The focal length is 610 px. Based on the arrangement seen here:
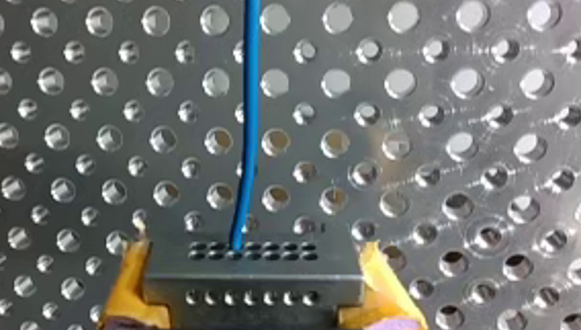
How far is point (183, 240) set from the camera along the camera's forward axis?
12.6 cm

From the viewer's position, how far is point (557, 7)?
19.0cm

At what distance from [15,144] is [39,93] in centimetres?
2.3

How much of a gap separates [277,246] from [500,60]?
0.108 metres

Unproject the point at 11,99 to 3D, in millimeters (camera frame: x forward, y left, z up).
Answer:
(217, 101, 24)

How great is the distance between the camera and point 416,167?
206mm

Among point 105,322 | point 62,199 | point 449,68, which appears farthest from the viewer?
point 62,199

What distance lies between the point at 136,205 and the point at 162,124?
0.033m

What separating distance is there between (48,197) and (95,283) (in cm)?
3.8

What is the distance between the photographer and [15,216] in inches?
9.00

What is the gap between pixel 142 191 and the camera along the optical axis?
0.220 metres

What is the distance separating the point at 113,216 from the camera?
8.81 inches

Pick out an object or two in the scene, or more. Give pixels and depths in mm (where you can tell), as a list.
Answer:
- thin blue cable [248, 68]
- small grey connector [254, 271]: 115 mm

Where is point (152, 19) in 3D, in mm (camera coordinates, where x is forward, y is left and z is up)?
(204, 46, 49)

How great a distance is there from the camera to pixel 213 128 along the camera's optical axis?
0.691ft

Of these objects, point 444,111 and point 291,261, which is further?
point 444,111

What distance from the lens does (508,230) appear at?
0.682 ft
